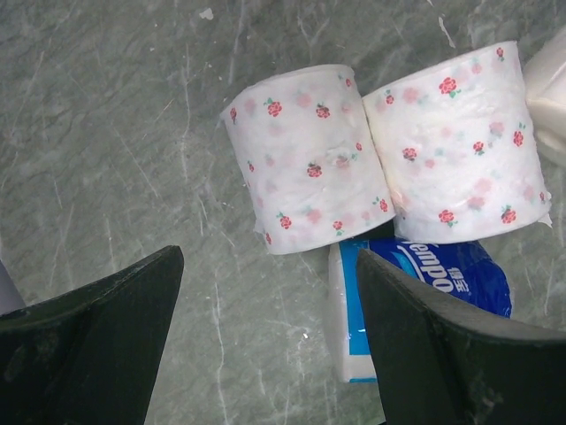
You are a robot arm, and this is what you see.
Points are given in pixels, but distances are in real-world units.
Prompt: The spot at <451, 40> to the spot at <294, 402>, how far?
Response: 14.8 inches

Prompt: The spot at <309, 355> to the spot at <259, 286>, how far?
Response: 3.3 inches

Prompt: The spot at <301, 288> to the spot at <207, 368>, how far?
Response: 5.1 inches

